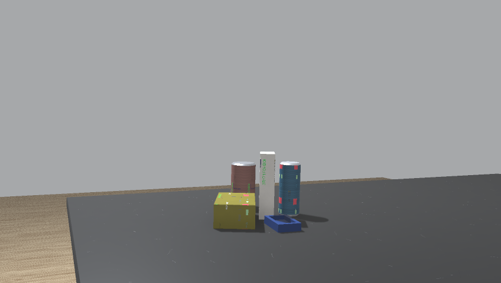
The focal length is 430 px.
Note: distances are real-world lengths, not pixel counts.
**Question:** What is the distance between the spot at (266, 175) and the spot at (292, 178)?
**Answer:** 7.6 cm.

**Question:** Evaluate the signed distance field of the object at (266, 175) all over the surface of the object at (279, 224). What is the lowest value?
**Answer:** 2.2 cm.

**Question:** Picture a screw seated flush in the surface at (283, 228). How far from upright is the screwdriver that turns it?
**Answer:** 90°.

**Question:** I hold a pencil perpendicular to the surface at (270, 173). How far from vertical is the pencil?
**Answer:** 90°.

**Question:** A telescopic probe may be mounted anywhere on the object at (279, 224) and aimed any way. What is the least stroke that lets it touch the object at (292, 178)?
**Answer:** 5.1 cm.

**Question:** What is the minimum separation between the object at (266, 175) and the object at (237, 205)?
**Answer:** 1.0 cm.

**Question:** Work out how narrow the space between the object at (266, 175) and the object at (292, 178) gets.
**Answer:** 1.4 cm.

